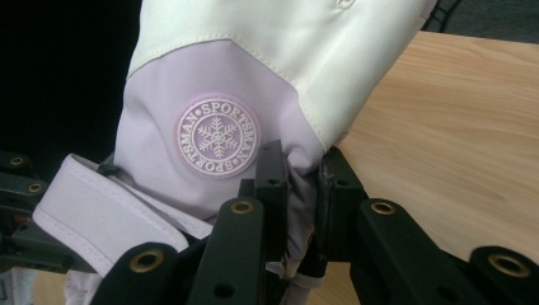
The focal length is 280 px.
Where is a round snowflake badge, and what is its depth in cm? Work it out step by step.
Location: (218, 137)
Edge pixels: (177, 137), (258, 137)
Span in the image = 258 - 177 = 81 px
True span ≈ 2.6 cm
Depth = focal length × true span / span in the image = 280 × 2.6 / 81 = 9.0 cm
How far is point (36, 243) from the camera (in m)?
0.10
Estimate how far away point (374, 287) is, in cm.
6.5
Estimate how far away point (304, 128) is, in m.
0.09
